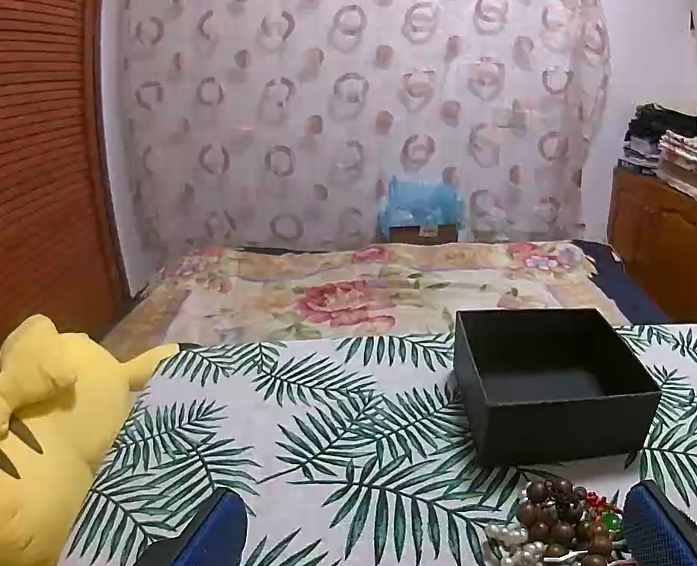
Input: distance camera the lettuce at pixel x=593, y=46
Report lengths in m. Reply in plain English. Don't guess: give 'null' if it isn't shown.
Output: null
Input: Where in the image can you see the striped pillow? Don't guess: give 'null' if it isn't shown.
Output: null
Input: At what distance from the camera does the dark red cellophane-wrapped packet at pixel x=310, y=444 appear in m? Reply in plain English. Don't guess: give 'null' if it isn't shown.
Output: null
